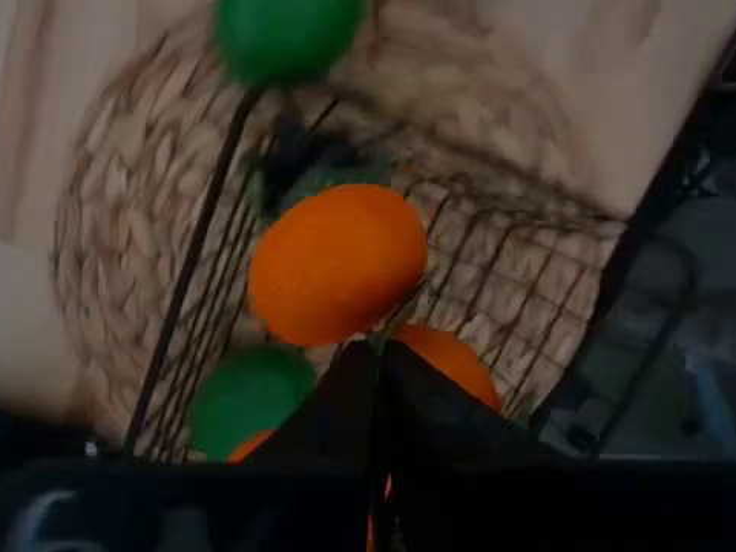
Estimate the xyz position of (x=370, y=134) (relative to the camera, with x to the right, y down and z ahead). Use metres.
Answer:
(0.001, -0.090, 0.318)

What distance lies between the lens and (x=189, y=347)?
1.103 ft

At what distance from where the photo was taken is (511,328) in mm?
372

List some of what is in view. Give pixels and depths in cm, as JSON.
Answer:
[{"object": "fruits", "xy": [456, 362], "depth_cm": 12.5}]

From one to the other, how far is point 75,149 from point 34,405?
0.19m

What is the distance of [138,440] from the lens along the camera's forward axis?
0.35 meters

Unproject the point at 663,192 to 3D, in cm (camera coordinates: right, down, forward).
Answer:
(21.8, -6.2, 38.2)

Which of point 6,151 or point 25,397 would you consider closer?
point 6,151

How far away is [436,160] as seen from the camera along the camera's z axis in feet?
1.08

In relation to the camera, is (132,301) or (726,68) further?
(726,68)

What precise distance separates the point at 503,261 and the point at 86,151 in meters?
0.28

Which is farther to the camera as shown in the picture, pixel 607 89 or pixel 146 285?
pixel 607 89

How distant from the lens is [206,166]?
30.5 cm

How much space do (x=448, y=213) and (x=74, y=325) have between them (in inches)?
10.38

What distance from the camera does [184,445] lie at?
357 millimetres

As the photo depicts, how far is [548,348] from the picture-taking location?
381mm

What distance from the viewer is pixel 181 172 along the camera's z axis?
0.994 feet

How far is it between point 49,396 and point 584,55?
441 mm
